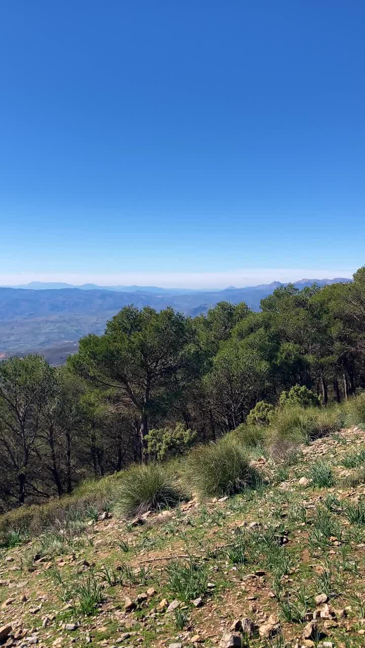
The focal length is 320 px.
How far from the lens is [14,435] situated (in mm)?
19781

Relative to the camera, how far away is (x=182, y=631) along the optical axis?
9.72 ft

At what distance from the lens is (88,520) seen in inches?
267

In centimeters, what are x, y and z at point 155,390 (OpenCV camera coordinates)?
(-162, 395, 1933)

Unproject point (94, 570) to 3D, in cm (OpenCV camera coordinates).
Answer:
(-119, 333, 437)

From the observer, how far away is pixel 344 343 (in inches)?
1005

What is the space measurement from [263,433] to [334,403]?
5.83 meters

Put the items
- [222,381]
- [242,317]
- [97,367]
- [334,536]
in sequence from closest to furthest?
[334,536] < [97,367] < [222,381] < [242,317]

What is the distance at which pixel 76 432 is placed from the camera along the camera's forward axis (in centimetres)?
2245

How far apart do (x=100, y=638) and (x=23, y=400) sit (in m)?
18.2

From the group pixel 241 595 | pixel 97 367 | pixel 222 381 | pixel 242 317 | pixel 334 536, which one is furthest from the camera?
pixel 242 317

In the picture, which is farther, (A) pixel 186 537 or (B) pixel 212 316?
(B) pixel 212 316

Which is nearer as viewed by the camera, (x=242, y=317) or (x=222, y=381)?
(x=222, y=381)

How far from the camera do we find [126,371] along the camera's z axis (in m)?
17.7

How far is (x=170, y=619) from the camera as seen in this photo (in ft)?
10.4

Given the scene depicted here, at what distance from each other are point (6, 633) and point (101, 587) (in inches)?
39.6

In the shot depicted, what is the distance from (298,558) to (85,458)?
24.2m

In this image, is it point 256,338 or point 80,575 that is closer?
point 80,575

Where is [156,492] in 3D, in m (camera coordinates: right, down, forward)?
(-0.52, 3.43, 6.59)

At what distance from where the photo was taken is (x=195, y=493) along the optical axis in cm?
669

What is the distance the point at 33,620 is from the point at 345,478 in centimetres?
465

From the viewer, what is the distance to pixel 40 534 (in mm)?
6832

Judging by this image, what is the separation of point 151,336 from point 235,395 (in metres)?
8.45
